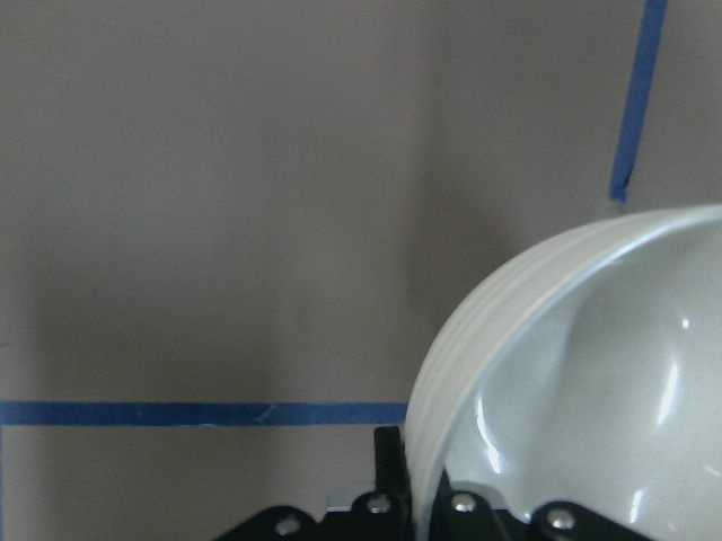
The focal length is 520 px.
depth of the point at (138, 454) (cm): 20.7
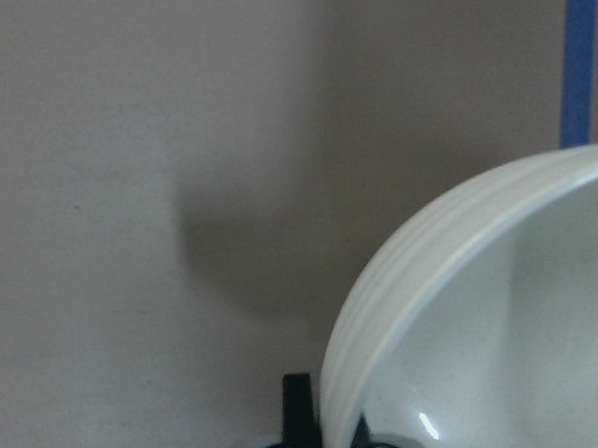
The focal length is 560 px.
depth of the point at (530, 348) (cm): 21.6
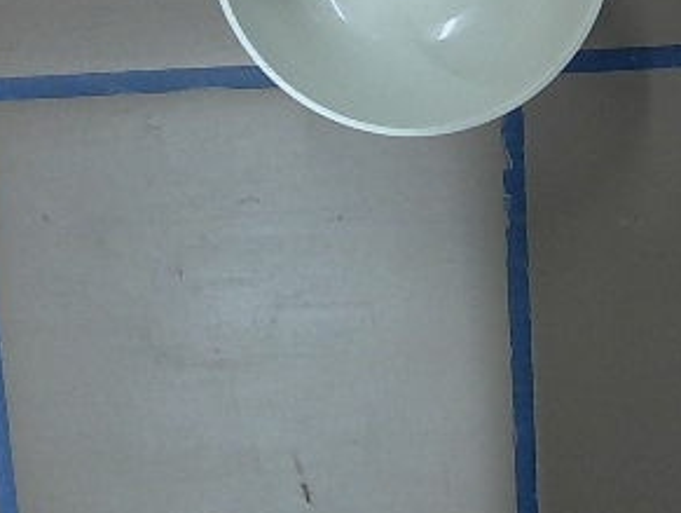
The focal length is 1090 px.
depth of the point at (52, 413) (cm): 52.2
